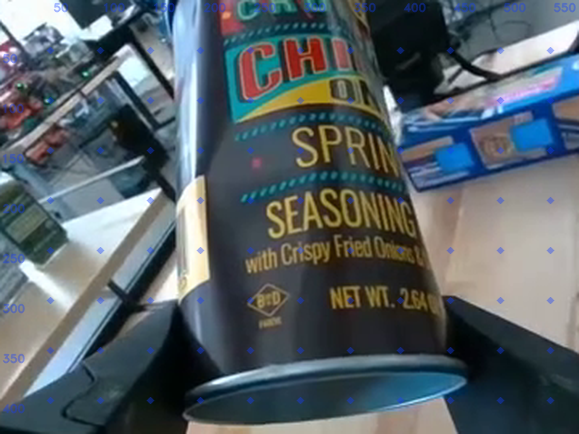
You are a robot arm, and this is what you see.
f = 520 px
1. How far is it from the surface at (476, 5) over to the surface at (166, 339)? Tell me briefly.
Around 3.027 metres.
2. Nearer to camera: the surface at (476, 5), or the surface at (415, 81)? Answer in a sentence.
Pretty sure it's the surface at (415, 81).
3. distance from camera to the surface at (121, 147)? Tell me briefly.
Roughly 3.947 metres from the viewpoint.
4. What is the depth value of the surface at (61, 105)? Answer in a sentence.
That's 3.678 metres.
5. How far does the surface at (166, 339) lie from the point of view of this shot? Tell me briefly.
0.083 metres.
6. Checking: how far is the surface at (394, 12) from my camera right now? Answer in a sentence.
It's 0.492 metres away.
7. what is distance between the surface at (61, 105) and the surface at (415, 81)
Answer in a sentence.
I'd say 3.665 metres.
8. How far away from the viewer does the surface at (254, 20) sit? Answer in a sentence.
The depth is 0.105 metres.
